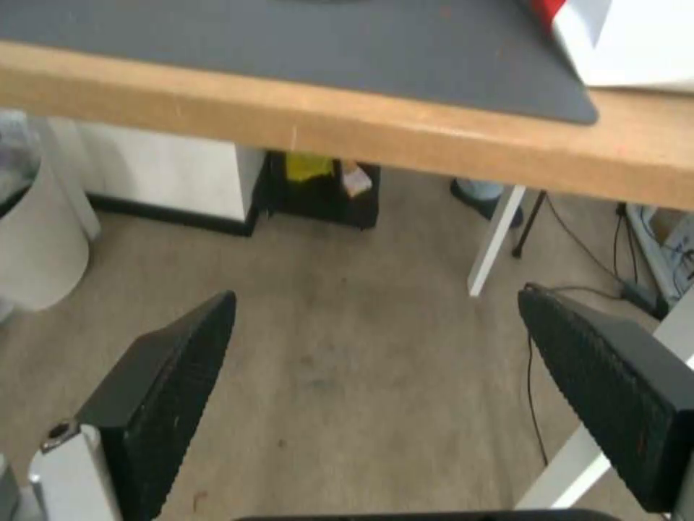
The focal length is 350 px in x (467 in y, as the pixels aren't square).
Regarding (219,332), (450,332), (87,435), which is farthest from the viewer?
(450,332)

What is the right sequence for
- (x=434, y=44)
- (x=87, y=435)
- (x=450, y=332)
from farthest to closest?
1. (x=450, y=332)
2. (x=434, y=44)
3. (x=87, y=435)

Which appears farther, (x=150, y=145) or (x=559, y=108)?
(x=150, y=145)

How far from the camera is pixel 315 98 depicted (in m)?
0.204

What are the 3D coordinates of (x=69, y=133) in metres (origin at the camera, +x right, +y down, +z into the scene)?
(-0.848, -0.291, 1.046)

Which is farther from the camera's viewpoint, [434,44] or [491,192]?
[491,192]

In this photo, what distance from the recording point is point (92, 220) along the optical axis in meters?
1.104

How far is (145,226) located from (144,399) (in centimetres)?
128.5

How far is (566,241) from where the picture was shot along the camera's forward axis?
136.1cm

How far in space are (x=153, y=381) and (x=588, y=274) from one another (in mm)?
1518

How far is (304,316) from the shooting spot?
41.68 inches

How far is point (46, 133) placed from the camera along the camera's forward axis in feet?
2.980

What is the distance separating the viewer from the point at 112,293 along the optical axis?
1043mm

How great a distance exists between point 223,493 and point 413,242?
2.745 feet

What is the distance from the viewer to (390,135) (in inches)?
8.15

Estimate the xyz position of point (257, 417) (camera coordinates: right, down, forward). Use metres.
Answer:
(-0.233, 0.299, 0.891)

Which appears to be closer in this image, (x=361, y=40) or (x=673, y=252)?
(x=361, y=40)

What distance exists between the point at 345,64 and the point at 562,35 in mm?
169

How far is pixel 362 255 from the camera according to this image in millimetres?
1210

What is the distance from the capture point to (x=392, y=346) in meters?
1.037

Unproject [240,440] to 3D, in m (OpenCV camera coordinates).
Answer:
(-0.268, 0.331, 0.859)

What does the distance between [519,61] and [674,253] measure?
1.439 meters

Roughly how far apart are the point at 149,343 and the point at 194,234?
1.194m
